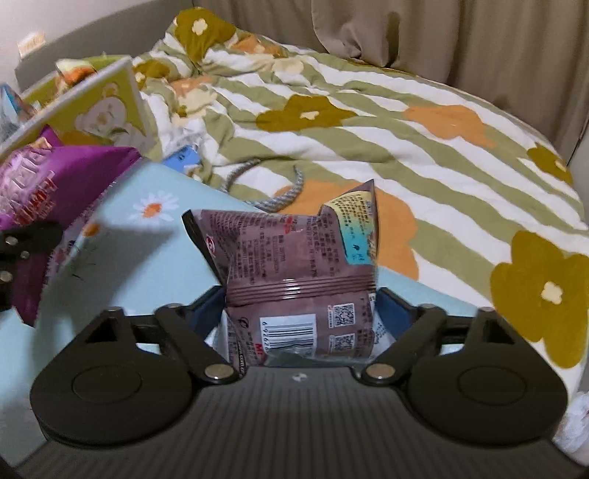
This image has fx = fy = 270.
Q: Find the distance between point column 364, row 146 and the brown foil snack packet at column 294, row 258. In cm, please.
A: Approximately 48.9 centimeters.
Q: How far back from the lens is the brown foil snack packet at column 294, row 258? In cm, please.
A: 11.1 centimeters or so.
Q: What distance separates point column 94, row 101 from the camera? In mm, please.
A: It's roughly 186 millimeters from the lens.
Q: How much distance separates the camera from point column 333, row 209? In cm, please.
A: Maybe 11.9 centimeters.
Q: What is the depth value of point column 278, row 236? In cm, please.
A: Looks like 11.5 centimeters.
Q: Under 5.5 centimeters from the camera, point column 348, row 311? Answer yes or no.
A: No
